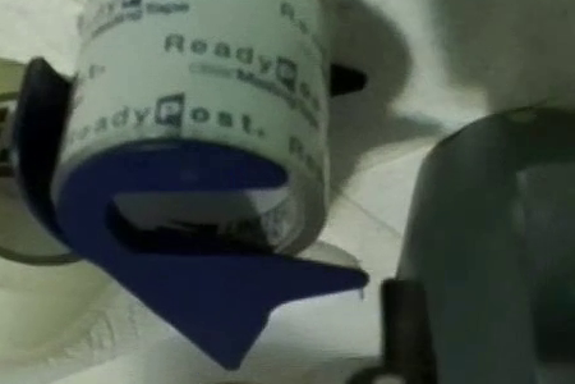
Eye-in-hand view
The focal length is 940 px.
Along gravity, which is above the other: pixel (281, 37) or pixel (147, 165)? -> It's pixel (147, 165).
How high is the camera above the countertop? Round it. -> It's 0.14 m up.
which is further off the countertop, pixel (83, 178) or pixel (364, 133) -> Pixel (83, 178) is higher.
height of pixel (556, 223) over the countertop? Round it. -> Its height is 0.05 m.
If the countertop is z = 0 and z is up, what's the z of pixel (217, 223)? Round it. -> Its height is 0.05 m.
